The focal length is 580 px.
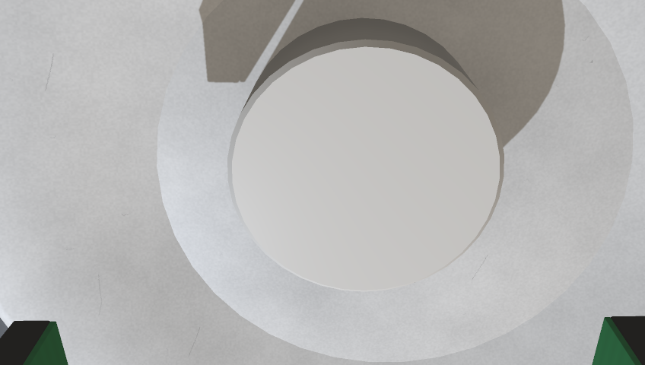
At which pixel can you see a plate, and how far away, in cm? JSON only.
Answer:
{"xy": [176, 244], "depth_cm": 17.4}

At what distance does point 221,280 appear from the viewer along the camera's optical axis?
0.180m

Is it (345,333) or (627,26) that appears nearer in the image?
(627,26)

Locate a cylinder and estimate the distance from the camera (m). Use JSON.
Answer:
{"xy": [365, 157], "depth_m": 0.130}

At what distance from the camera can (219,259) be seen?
176 mm

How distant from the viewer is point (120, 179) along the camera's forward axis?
0.162m

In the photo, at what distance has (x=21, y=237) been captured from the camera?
0.158 m

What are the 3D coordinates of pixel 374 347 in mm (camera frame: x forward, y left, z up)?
(189, -17, -54)

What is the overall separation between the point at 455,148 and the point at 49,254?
4.51 inches

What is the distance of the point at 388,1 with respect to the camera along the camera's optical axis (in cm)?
14.3

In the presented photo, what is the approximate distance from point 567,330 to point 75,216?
150 millimetres

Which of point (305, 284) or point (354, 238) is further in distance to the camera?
point (305, 284)

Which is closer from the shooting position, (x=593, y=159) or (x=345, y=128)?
(x=345, y=128)

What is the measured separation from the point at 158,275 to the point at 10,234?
0.138 feet

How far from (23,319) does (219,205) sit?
6.4 cm

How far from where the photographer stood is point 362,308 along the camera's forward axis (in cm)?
18.3

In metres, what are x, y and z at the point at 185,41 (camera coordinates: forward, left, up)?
(0.148, 0.035, 0.036)

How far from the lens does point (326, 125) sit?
0.416 feet

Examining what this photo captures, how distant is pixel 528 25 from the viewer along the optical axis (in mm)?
144
